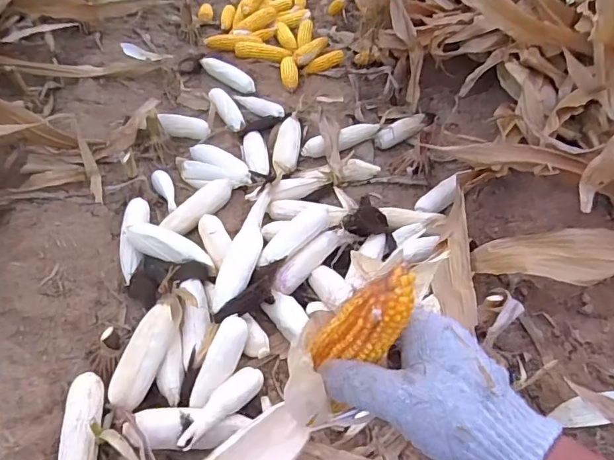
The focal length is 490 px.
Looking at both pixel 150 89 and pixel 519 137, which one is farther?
pixel 150 89

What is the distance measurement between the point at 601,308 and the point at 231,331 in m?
0.713

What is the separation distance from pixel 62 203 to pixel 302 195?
1.727 feet

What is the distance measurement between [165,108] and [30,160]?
1.403 feet

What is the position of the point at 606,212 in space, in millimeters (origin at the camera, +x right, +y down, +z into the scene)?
(654, -38, 1059)

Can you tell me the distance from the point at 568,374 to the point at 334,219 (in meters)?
0.526

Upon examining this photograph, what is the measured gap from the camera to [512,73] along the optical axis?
1.219 metres

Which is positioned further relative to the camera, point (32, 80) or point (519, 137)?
point (32, 80)

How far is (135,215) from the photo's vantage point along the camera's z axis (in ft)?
3.402

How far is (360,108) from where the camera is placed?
1.414 meters

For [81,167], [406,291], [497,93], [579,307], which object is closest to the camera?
[406,291]

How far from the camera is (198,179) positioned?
117.9 cm

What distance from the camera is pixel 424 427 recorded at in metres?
0.294

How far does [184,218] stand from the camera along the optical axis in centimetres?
103.4

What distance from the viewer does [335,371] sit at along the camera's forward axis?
0.318 meters

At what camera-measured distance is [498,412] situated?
29.4 cm

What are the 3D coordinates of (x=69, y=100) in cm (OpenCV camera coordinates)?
(-65.8, -35.9, 134.6)

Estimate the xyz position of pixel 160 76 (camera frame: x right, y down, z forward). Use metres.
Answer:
(-0.446, -0.466, 1.477)

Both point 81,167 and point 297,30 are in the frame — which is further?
point 297,30

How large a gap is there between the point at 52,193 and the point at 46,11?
0.808 meters

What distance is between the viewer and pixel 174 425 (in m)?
0.754

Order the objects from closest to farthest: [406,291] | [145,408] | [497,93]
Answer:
1. [406,291]
2. [145,408]
3. [497,93]

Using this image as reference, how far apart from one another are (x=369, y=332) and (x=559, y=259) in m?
0.717
